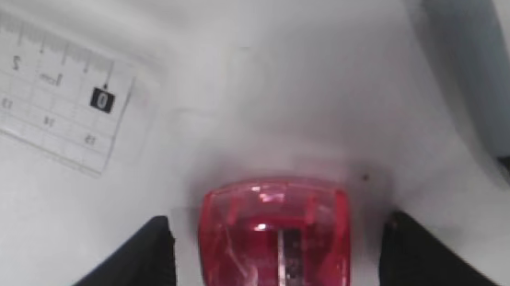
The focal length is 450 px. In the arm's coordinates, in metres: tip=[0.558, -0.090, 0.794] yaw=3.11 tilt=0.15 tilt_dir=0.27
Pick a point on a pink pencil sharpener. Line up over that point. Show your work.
Pink pencil sharpener: pixel (275, 258)
Going straight down, the gripper lands at: (275, 227)
Error right in the picture ≈ 0.002 m
Error up in the picture ≈ 0.001 m
Picture right, in the arm's axes = (cos(yaw), sin(yaw)) = (cos(3.11), sin(3.11)) = (-1.000, 0.032)
Picture up, in the arm's axes = (-sin(yaw), cos(yaw)) = (-0.032, -1.000)
Move = error right × picture right + error up × picture up = 0.002 × (-1.000, 0.032) + 0.001 × (-0.032, -1.000) = (-0.002, -0.001) m
New position = tip + move = (0.558, -0.090) + (-0.002, -0.001) = (0.556, -0.091) m
Length of the move = √((-0.002)² + (-0.001)²) = 0.002 m
Lined up already (within 0.02 m)? 0.002 < 0.02, so yes
